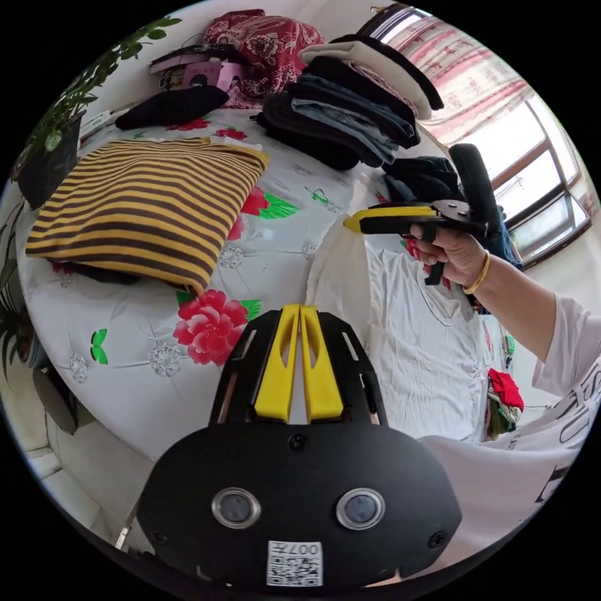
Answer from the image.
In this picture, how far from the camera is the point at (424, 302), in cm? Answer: Around 38.6 cm
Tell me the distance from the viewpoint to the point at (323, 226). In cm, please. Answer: Around 31.9 cm
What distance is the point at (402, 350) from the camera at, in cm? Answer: Around 30.0 cm
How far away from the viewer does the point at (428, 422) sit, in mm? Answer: Around 272 mm
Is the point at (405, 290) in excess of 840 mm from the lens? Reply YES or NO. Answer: NO
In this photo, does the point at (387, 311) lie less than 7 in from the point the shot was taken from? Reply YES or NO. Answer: NO
